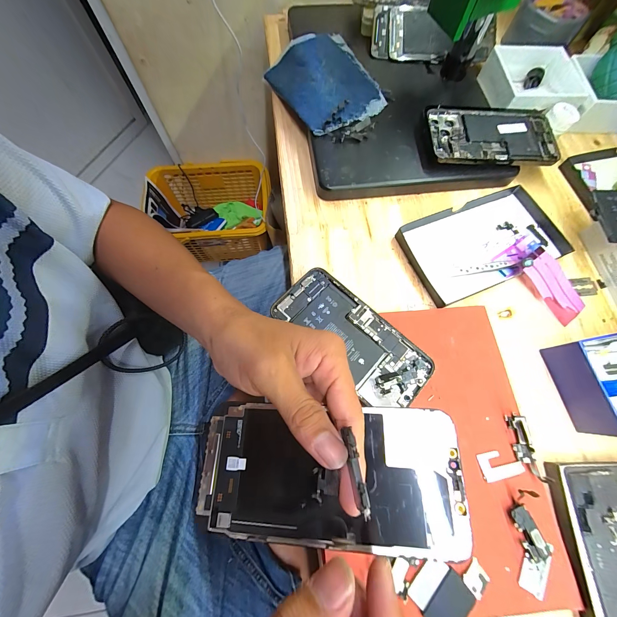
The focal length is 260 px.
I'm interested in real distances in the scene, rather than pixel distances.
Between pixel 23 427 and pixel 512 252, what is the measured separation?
0.484 metres

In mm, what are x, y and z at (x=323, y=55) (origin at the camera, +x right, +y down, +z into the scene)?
(21, -358, 374)

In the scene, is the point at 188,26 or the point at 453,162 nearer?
the point at 453,162

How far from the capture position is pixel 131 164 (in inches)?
52.86

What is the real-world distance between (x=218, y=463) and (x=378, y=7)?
57.1 cm

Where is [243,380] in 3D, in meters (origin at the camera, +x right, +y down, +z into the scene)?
(-0.037, 0.041, 0.151)

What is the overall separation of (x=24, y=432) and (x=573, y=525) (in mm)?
437

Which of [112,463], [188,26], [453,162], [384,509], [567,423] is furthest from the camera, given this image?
[188,26]

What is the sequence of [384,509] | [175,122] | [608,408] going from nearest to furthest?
[384,509], [608,408], [175,122]

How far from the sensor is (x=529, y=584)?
0.206 metres

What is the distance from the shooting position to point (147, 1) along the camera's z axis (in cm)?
47.1

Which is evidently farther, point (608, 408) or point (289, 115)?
point (289, 115)

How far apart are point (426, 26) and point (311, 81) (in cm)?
18.0

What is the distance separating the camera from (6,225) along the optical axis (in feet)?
0.594

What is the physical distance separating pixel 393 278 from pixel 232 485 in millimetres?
246

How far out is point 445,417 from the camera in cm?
16.3

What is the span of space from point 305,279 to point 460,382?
0.608 ft

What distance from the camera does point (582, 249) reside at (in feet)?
1.036

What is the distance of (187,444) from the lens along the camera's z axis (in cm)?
37.6

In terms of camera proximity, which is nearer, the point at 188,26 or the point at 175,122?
the point at 188,26

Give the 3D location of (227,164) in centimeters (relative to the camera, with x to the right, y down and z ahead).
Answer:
(-23.7, -42.4, 77.9)

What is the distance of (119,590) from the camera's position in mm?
313

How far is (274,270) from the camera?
1.352 ft
